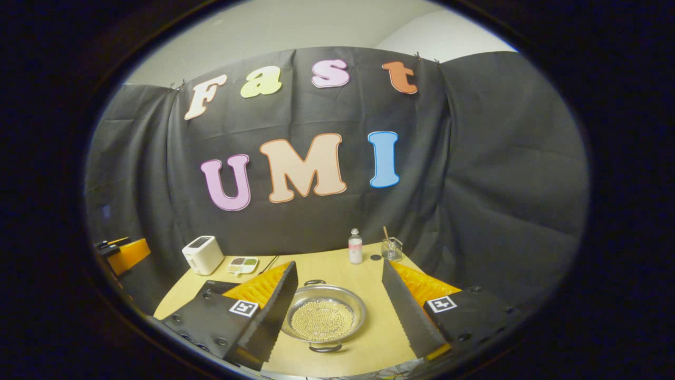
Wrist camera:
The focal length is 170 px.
Judging by depth only, is point (338, 270) nearer to the viewer than the shallow steel pot located at (324, 316)?
[1] Yes [2] No
[2] No

distance the small bottle located at (355, 246) and point (452, 133)
[1] 1283 millimeters [2] 858 millimeters
[2] 858 millimeters

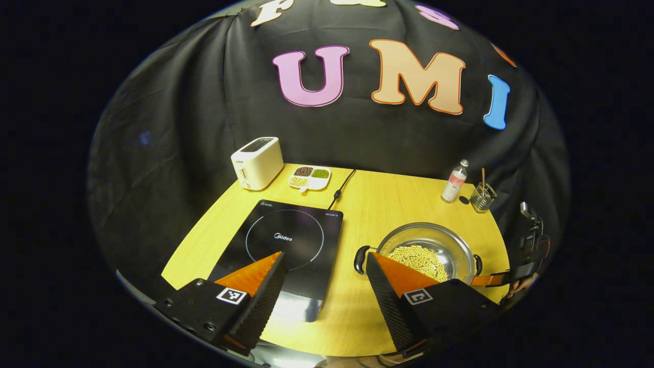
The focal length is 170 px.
Judging by depth only, is the white toaster located at (257, 162) nearer to the viewer than point (241, 137)?
[1] No [2] Yes
[2] Yes

distance point (241, 137) and the black induction cooktop located at (286, 232)
[1] 993 millimeters [2] 599 millimeters [3] 1647 millimeters [4] 2730 millimeters
[2] 599 millimeters

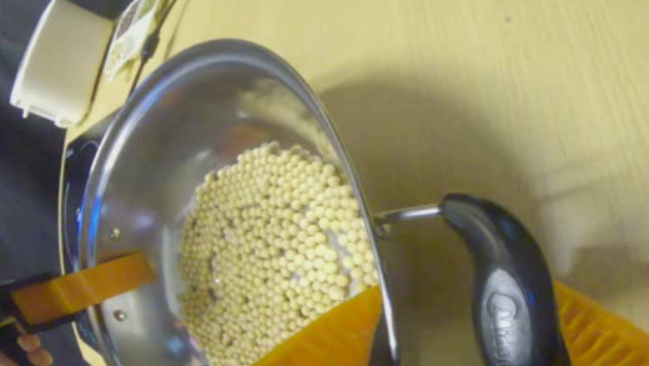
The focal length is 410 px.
Judging by depth only, is point (295, 24) nearer to the viewer than point (532, 346)?
[1] Yes [2] No
[2] No

distance point (532, 346) and point (281, 305)
[1] 305 millimeters [2] 167 millimeters
[2] 167 millimeters

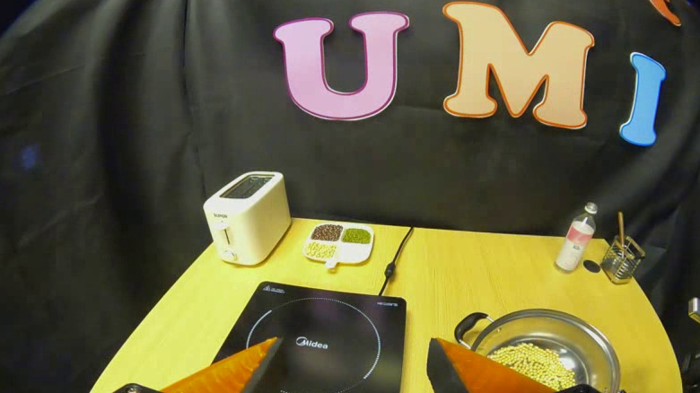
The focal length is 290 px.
Judging by depth only, is the induction cooktop located at (322, 361) nearer to the viewer than point (523, 67)?
[1] Yes [2] No
[1] Yes

distance point (406, 292) and the induction cooktop located at (322, 361)
[1] 2415 millimeters [2] 1130 millimeters [3] 247 millimeters [4] 528 millimeters
[3] 247 millimeters

